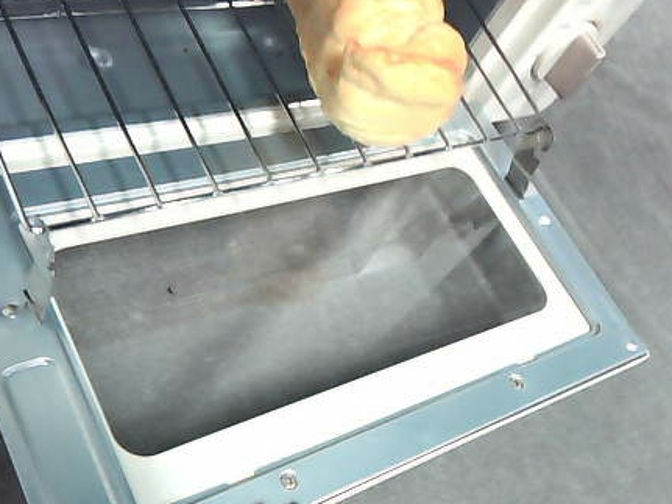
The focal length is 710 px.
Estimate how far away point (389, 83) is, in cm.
28.1
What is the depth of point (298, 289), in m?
0.35
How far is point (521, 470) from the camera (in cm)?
34.6
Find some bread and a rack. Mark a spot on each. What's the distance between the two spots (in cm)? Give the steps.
Bread: at (385, 63), depth: about 27.9 cm
Rack: at (105, 133), depth: about 28.3 cm
Gap in the image plane: about 11.4 cm
Depth gap = 28.3 - 27.9 = 0.4 cm
Total distance = sqrt(gap in the image plane^2 + depth gap^2) = sqrt(11.4^2 + 0.4^2) = 11.4 cm
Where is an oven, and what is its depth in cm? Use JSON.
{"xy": [229, 308], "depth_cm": 33.0}
